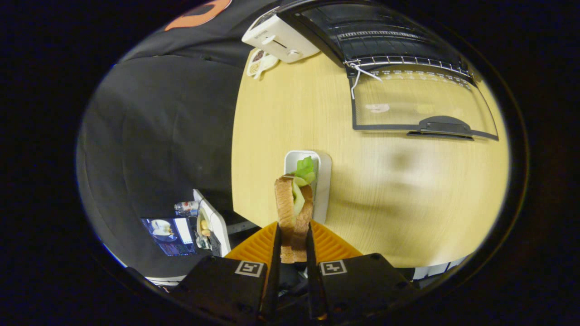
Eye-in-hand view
depth of the surface at (253, 118) Its depth is about 40.3 cm.
Report the depth value at the surface at (344, 83). About 22.4 cm from the camera.
What distance is the surface at (293, 224) from the camera at? About 12.1 cm.
